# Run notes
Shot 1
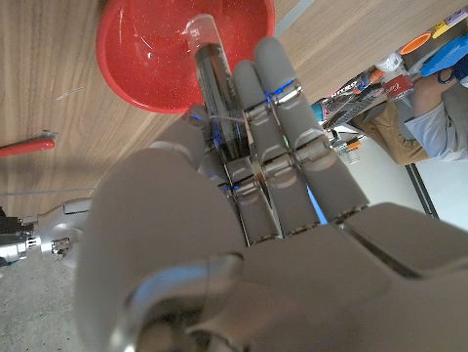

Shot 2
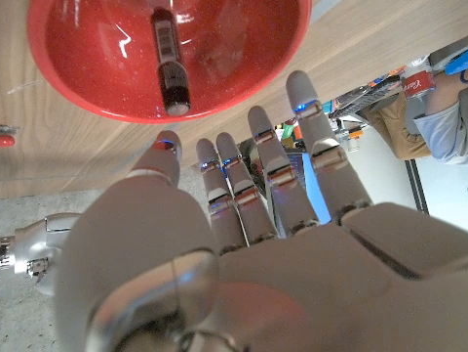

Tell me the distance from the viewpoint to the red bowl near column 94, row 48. 14.6 cm
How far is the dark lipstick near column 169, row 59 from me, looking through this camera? 13.5 cm
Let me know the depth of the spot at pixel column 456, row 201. 146.9 cm
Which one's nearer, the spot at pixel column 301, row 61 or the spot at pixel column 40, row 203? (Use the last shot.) the spot at pixel column 301, row 61
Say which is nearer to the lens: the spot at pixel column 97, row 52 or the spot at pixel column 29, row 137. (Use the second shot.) the spot at pixel column 97, row 52
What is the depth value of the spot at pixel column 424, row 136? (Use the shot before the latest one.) 101.8 cm
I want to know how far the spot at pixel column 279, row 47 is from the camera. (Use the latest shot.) 16.6 cm
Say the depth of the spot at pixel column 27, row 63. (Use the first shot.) 20.6 cm
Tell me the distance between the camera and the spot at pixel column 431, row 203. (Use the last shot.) 154.3 cm
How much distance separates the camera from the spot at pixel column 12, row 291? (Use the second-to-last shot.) 53.2 cm
